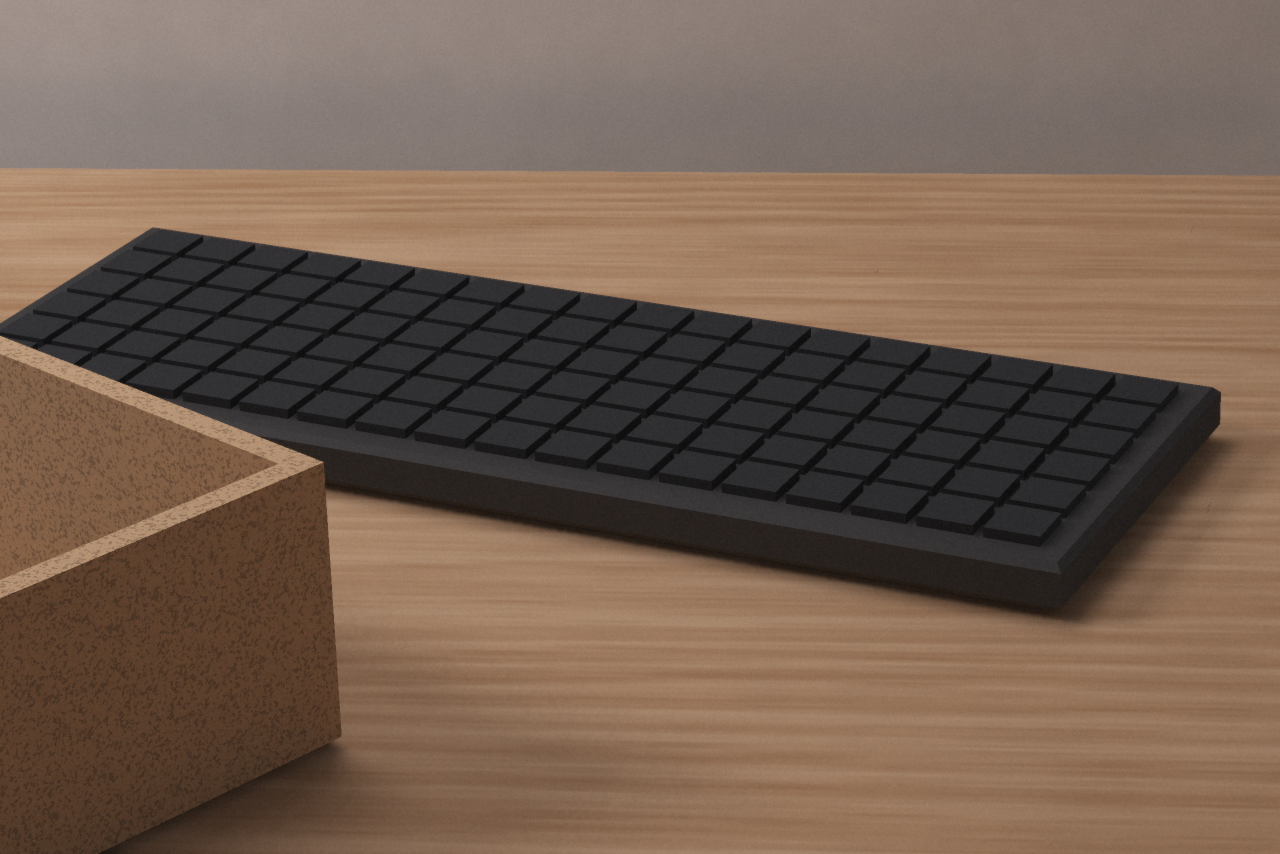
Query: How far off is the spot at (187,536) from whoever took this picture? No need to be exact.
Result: Relative to the camera, the spot at (187,536) sits at a depth of 3ft.
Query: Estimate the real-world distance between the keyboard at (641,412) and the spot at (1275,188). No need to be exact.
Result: The distance from the keyboard at (641,412) to the spot at (1275,188) is 1ft.
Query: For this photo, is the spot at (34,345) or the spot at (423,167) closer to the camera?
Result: Of the spot at (423,167) and the spot at (34,345), the one nearer the lens is the spot at (34,345).
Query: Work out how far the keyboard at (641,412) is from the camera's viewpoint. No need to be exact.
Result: The camera sees the keyboard at (641,412) at a depth of 4ft.
